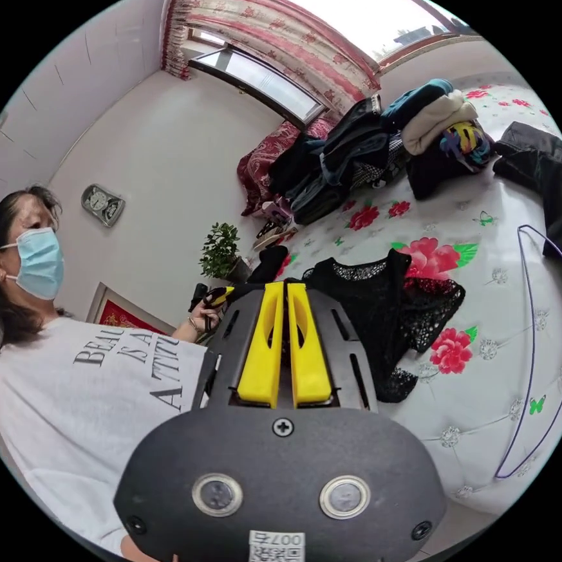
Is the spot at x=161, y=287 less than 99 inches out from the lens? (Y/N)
Y
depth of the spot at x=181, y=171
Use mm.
Depth: 1338 millimetres.
